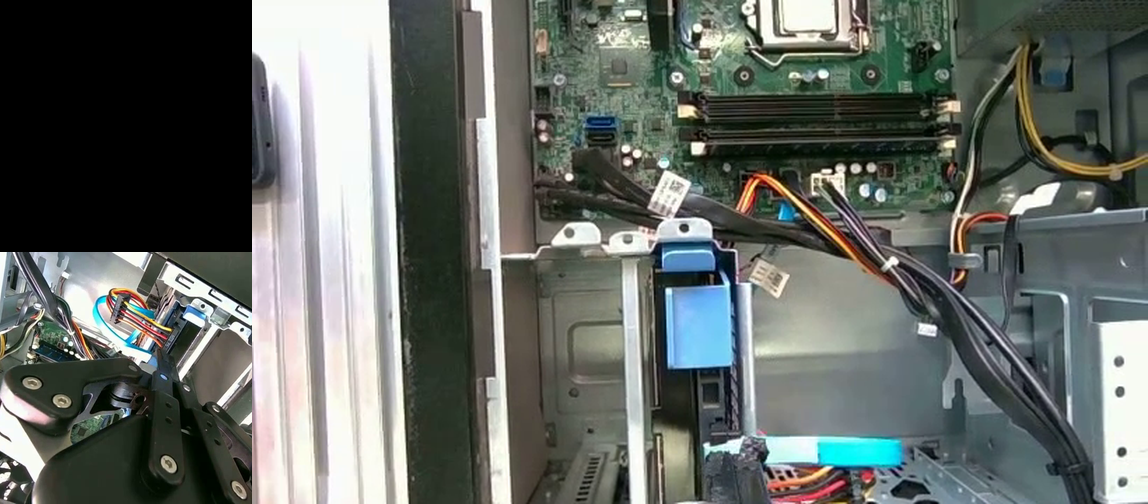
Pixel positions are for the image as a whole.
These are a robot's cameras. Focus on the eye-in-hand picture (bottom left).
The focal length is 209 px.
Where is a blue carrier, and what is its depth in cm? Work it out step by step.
Pixel: (194, 310)
Edges: (185, 310), (205, 322)
Span in pixels = √((205 - 185)² + (322 - 310)²) = 23 px
Actual span ≈ 1.7 cm
Distance from the camera = focal length · actual span / span in pixels = 209 · 1.7 / 23 = 15.4 cm
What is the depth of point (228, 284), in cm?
13.0
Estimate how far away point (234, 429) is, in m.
0.108
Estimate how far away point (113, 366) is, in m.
0.107
